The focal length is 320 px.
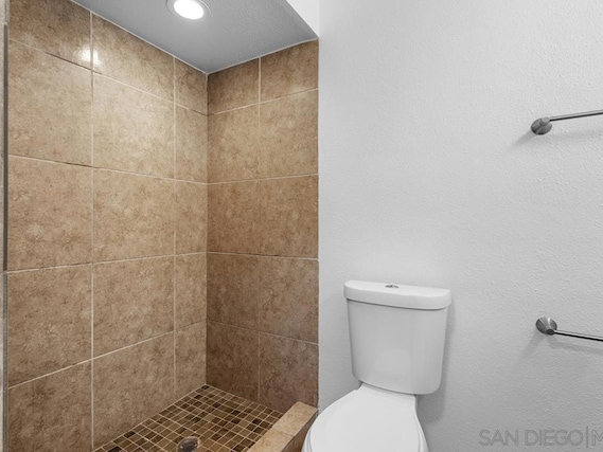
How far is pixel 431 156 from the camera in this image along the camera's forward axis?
48.9 inches

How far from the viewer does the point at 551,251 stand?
3.49ft

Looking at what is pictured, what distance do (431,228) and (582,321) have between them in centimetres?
54

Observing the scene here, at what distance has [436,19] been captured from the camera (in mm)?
1231

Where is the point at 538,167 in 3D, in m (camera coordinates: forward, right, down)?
(1.07, 0.80, -0.20)

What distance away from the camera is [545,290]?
1.07 meters

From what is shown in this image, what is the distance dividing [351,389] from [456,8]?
1605mm

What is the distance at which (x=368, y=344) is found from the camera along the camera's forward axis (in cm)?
120

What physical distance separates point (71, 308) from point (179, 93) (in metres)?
1.14

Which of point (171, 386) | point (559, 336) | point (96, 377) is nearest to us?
point (559, 336)

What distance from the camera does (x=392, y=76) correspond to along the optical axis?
1312 mm

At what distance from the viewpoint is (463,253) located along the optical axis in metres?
1.19

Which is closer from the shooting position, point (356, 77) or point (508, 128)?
point (508, 128)

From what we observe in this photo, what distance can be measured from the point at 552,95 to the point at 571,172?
10.3 inches

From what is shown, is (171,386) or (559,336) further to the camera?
(171,386)

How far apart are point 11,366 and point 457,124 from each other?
1.80 meters

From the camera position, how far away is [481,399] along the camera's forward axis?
116 cm

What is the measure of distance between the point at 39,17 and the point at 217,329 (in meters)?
1.55

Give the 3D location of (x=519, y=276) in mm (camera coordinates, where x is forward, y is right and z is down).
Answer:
(1105, 760, 177)

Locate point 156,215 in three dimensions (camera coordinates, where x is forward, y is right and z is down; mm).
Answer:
(1533, -710, -52)

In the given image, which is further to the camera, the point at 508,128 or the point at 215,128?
the point at 215,128

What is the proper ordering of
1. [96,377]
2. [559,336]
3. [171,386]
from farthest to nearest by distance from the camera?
[171,386], [96,377], [559,336]

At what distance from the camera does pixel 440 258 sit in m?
1.22
